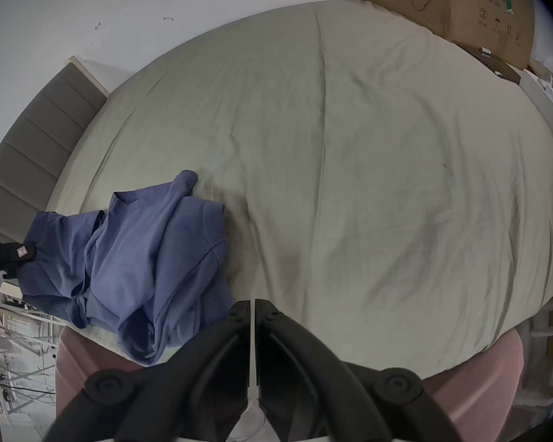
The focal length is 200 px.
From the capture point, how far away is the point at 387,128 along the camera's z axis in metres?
0.198

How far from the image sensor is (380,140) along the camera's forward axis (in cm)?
19.4

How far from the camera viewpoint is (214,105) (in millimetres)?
294

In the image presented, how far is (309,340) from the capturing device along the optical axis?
69mm

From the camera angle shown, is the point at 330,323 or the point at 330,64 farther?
the point at 330,64

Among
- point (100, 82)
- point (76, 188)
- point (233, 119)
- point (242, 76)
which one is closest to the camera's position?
point (233, 119)

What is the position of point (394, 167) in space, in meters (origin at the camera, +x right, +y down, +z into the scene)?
(0.119, -0.052, 0.179)

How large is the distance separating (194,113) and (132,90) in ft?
1.877

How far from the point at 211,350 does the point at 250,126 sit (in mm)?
253

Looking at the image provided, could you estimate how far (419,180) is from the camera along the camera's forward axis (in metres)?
0.168

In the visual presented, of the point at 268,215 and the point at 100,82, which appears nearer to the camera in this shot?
the point at 268,215

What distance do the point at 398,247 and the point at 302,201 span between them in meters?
0.095

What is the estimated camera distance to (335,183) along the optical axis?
0.616 ft

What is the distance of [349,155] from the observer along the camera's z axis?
0.641 ft

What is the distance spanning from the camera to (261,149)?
0.225 meters

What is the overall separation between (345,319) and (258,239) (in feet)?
0.332

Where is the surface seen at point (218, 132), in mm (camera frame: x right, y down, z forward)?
(-79, -124, 260)

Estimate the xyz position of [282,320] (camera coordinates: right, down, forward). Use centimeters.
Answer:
(0.4, 4.4, 8.3)

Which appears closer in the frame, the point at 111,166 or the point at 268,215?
the point at 268,215

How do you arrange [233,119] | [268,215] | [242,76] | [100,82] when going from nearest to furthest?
[268,215], [233,119], [242,76], [100,82]

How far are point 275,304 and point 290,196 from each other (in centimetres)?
9.9

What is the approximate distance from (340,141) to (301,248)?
4.84 inches

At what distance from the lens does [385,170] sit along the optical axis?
0.591 feet
